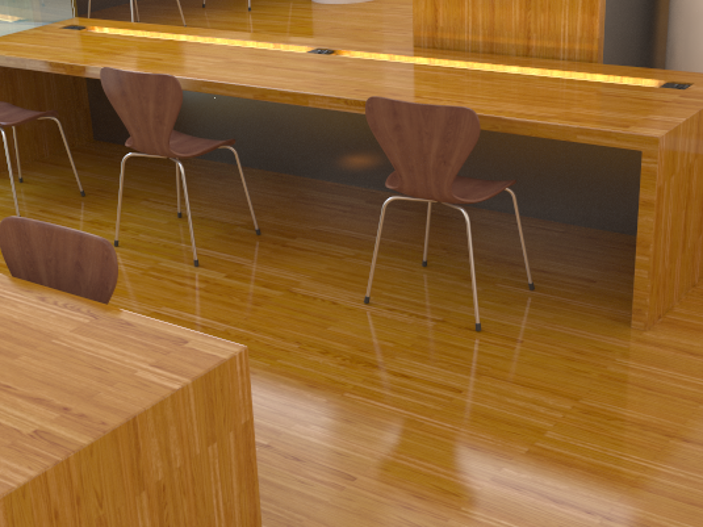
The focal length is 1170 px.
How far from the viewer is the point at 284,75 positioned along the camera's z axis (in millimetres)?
4243

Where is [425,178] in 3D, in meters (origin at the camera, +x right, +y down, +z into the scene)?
(0.22, -0.26, 3.56)

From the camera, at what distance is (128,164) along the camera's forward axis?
537 centimetres

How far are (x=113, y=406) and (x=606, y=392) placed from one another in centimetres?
166

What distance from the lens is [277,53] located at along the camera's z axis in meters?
4.61

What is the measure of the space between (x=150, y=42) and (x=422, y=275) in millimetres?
1732

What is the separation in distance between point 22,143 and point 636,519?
369 cm

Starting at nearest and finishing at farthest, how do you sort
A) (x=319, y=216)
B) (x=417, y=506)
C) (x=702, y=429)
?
(x=417, y=506) < (x=702, y=429) < (x=319, y=216)

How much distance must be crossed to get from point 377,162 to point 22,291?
8.31ft

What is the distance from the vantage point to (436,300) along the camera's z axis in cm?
383

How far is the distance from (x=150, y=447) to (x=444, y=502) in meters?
0.97

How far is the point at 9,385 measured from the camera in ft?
6.80

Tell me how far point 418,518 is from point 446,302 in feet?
3.96

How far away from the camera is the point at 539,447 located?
297 cm

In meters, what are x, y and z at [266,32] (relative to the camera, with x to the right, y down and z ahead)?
(-0.46, -1.23, 6.21)

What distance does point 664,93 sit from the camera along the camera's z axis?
12.3ft

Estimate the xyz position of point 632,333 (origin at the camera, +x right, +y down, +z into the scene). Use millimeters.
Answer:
(838, 209, 3559)

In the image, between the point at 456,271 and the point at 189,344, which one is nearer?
the point at 189,344

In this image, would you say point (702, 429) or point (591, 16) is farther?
point (591, 16)

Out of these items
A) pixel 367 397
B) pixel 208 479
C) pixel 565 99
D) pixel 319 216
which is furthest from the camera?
pixel 319 216

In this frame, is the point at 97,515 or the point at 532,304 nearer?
the point at 97,515

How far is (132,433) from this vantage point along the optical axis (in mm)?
1964

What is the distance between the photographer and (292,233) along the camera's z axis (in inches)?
175
